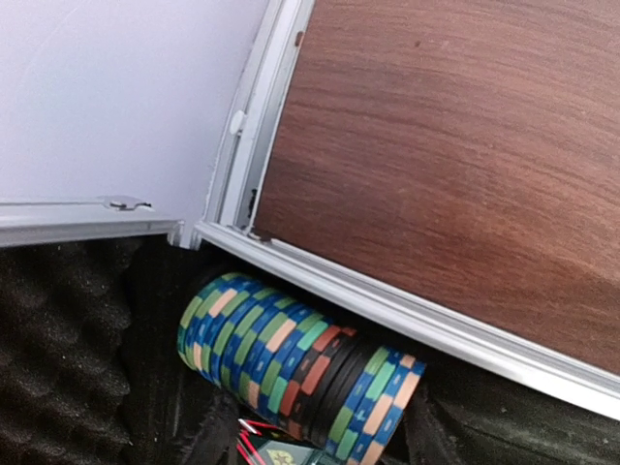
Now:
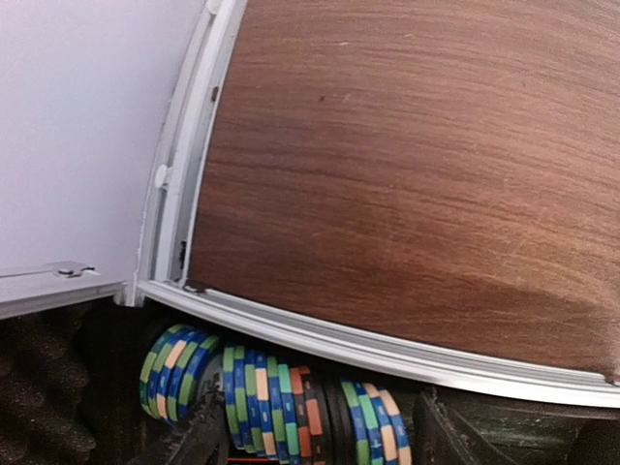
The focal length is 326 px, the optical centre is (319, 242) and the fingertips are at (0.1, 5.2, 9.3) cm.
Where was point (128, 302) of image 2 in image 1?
[183, 243]
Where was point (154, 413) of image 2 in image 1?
[190, 362]
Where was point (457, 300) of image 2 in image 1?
[548, 287]
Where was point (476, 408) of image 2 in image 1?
[547, 415]
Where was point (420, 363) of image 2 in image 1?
[493, 350]
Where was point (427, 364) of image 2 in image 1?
[501, 353]
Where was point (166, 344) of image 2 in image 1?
[215, 290]
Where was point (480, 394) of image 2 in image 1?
[559, 401]
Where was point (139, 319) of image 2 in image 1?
[194, 263]
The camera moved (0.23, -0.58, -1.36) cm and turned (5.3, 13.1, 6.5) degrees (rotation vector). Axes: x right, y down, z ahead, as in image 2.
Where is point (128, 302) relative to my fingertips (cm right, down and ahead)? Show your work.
Match in image 1: (183, 243)
Lens distortion: too large to triangulate
Depth ≈ 9.9 cm
Right of the camera ≈ -6.7 cm
Down from the camera ≈ 2.1 cm
From the fingertips = (right, down, depth) − fingertips = (-6.7, 2.1, 9.9) − (0.1, 5.2, 9.3) = (-6.8, -3.1, 0.6) cm
Between the fingers? no
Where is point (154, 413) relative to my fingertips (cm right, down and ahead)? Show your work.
Match in image 1: (190, 362)
Lens distortion: too large to triangulate
Depth ≈ 9.1 cm
Right of the camera ≈ -5.6 cm
Down from the camera ≈ 5.8 cm
From the fingertips = (right, down, depth) − fingertips = (-5.6, 5.8, 9.1) − (0.1, 5.2, 9.3) = (-5.7, 0.6, -0.2) cm
Between the fingers? no
